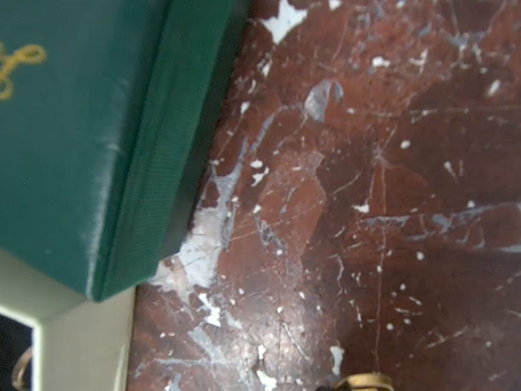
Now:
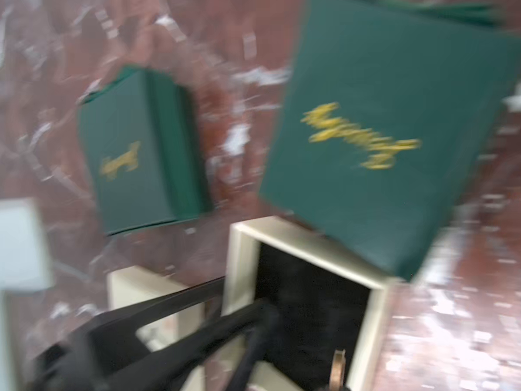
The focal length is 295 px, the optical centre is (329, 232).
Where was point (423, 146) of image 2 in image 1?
[49, 60]
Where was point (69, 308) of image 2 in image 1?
out of view
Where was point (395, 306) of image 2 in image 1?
[159, 320]
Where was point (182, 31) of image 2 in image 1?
out of view
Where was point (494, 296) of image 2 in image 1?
[267, 299]
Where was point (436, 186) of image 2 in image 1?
[87, 134]
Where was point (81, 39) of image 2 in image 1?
out of view
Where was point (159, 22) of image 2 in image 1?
out of view
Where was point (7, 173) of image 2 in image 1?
out of view
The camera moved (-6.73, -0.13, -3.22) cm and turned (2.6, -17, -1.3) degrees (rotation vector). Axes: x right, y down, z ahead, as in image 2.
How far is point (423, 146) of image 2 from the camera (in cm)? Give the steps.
Same point in image 1: (49, 60)
Lens distortion: small, but non-square pixels can throw off triangulation
Depth ≈ 10.5 cm
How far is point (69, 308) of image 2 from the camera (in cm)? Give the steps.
Same point in image 1: out of view, so can't triangulate
Depth ≈ 34.0 cm
